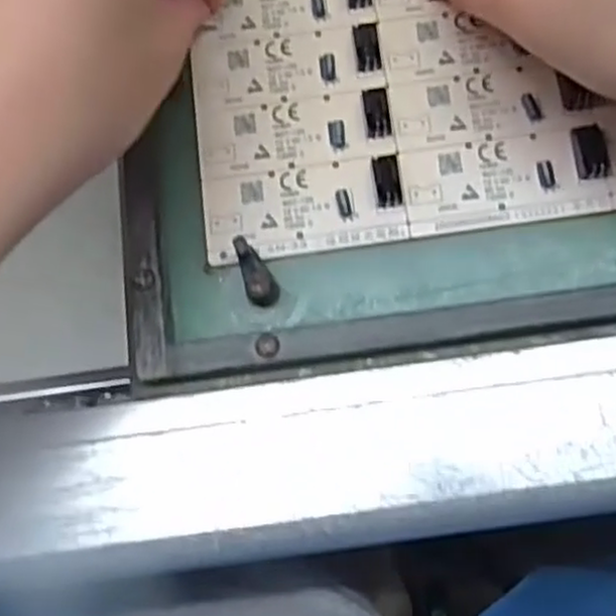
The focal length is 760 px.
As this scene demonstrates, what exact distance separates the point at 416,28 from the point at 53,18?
13.2 cm

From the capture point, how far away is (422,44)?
0.249m

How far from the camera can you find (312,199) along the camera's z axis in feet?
0.801

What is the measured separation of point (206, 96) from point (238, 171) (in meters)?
0.030

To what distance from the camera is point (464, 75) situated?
246 mm

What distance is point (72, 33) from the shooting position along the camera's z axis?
16.3cm

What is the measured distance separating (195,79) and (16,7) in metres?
0.103

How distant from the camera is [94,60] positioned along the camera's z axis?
16.8 cm

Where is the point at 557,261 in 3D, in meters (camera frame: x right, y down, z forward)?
(0.076, -0.014, 0.226)

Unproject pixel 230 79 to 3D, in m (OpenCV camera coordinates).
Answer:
(-0.026, -0.078, 0.255)

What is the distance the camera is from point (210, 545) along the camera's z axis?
217 millimetres

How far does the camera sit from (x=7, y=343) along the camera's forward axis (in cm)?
35.8

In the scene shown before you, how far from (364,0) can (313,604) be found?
0.353 m

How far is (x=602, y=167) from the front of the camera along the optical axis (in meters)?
0.233

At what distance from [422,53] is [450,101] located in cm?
1.9

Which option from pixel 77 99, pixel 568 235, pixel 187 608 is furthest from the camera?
pixel 187 608

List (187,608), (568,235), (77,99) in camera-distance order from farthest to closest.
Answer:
(187,608) > (568,235) > (77,99)

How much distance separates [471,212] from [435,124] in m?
0.032

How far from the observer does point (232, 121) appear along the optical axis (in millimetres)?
252

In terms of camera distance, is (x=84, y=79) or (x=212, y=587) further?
(x=212, y=587)

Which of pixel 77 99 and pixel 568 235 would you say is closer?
pixel 77 99

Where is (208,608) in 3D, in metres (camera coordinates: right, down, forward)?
(-0.056, 0.170, 0.443)

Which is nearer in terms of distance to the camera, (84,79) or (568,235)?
(84,79)
